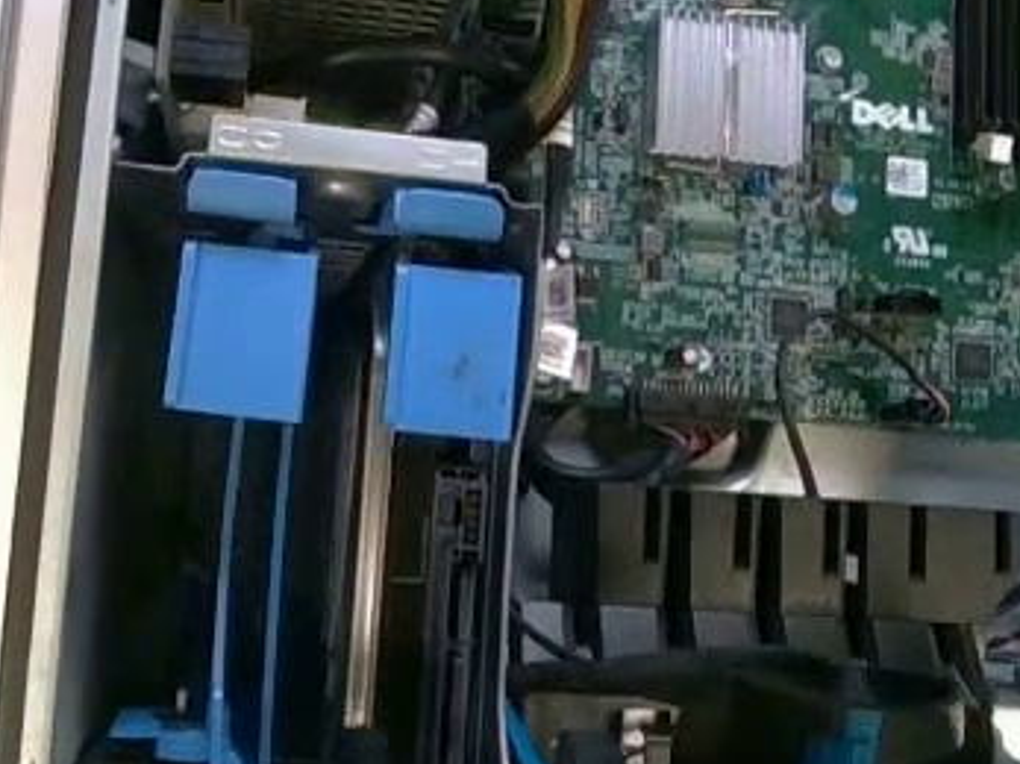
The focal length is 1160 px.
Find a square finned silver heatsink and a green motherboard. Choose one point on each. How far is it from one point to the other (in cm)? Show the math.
Square finned silver heatsink: at (730, 71), depth ≈ 32.6 cm
Green motherboard: at (836, 116), depth ≈ 33.7 cm
Difference in the image plane ≈ 3.6 cm
Depth difference = 33.7 − 32.6 = 1.1 cm
Total distance = √(difference in the image plane² + depth difference²) = √(3.6² + 1.1²) = 3.8 cm
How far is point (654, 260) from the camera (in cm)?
32.6
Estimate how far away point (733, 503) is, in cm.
24.8
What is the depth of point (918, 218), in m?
0.338
